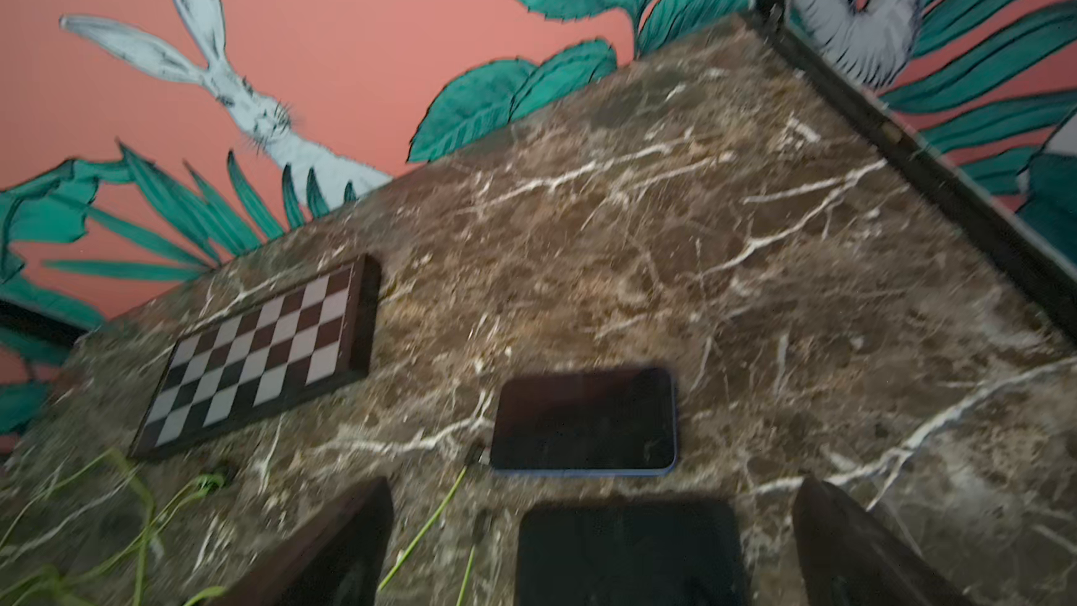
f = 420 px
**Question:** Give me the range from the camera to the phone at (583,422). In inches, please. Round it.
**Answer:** Roughly 12 inches

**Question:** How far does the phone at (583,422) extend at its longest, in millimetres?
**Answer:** Roughly 145 millimetres

